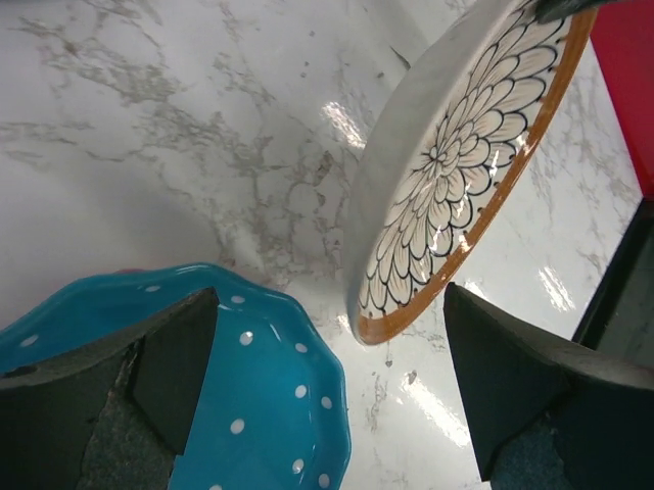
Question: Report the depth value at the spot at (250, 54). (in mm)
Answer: 252 mm.

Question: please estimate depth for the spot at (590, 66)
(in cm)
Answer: 43.8 cm.

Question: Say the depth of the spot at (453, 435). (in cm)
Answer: 32.0 cm.

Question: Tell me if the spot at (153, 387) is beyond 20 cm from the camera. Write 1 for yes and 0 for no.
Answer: 0

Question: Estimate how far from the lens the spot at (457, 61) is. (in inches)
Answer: 4.4 in.

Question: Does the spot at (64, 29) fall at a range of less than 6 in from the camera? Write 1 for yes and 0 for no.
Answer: 0

